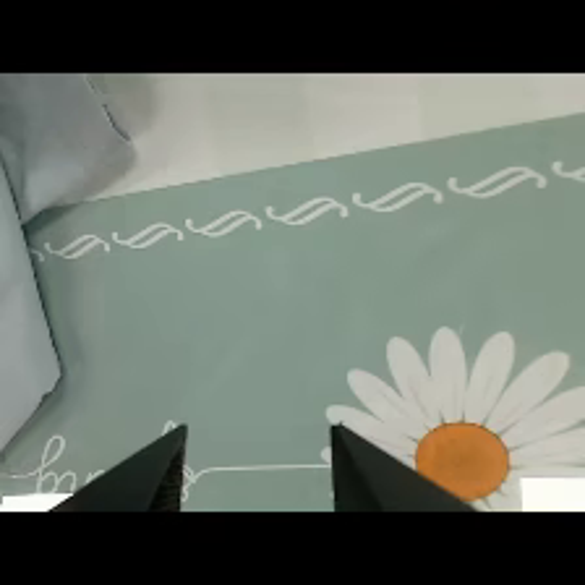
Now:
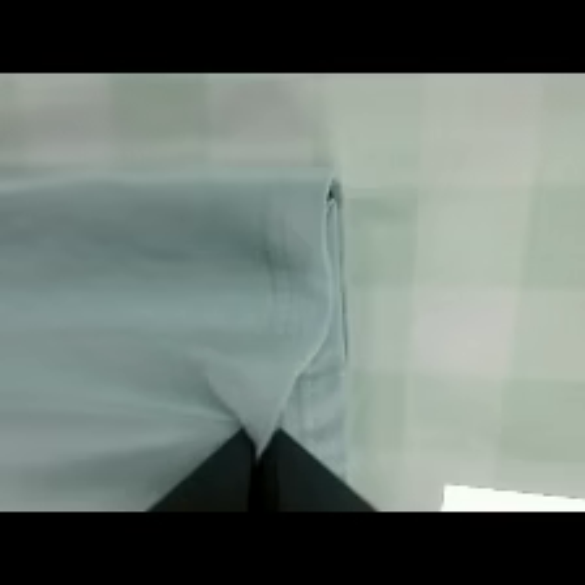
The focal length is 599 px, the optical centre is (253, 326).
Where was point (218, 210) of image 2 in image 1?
out of view
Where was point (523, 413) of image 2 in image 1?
out of view
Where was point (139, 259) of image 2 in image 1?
out of view
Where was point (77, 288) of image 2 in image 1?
out of view
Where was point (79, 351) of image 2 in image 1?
out of view
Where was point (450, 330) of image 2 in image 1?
out of view
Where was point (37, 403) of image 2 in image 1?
out of view
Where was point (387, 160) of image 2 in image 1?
out of view
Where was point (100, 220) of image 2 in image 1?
out of view
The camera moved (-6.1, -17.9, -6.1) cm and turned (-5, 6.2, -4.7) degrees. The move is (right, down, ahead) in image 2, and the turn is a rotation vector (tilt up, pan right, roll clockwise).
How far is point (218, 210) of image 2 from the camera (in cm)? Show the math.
Same point in image 1: out of view, so can't triangulate
Depth ≈ 24.1 cm
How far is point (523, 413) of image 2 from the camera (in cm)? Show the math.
Same point in image 1: out of view, so can't triangulate
Depth ≈ 25.7 cm
